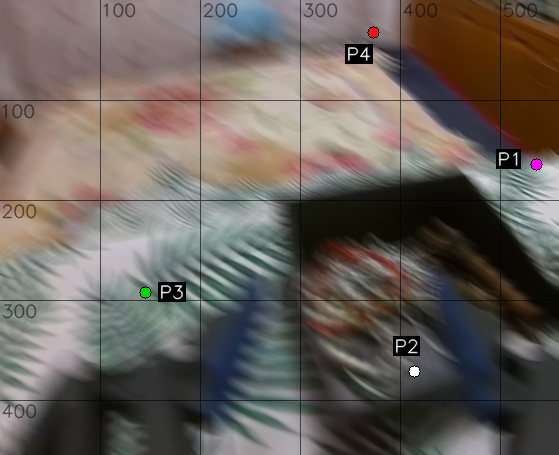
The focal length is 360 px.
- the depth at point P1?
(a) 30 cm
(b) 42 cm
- a
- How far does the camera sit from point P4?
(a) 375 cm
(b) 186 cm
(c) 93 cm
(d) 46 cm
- b
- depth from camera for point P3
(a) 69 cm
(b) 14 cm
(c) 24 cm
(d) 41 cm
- c
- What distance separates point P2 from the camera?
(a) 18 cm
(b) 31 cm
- a
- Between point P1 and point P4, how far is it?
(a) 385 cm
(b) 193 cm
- b
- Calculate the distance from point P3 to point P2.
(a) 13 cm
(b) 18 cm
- b
